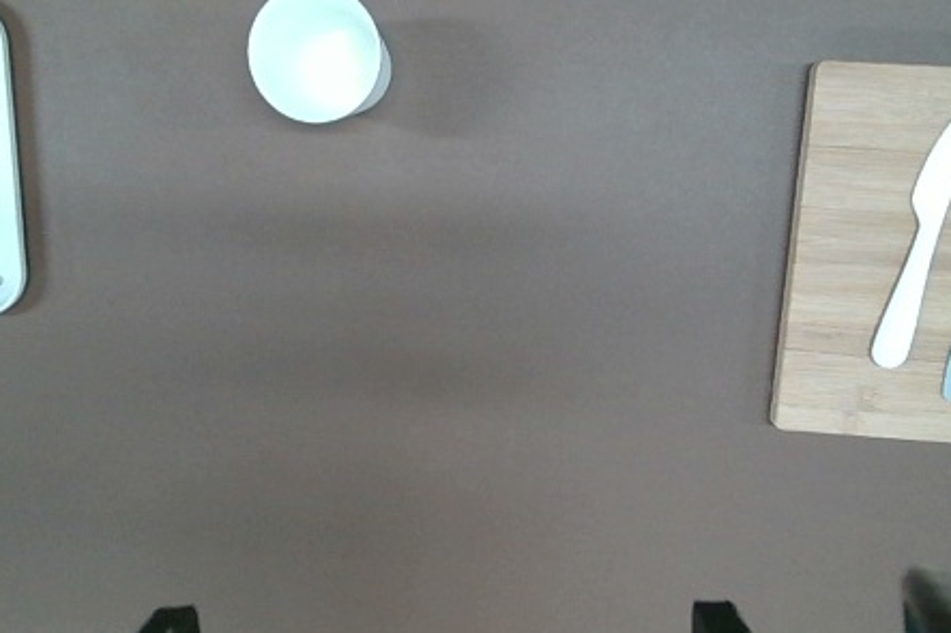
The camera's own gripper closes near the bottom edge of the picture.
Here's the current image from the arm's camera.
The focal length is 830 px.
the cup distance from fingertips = 40.1 centimeters
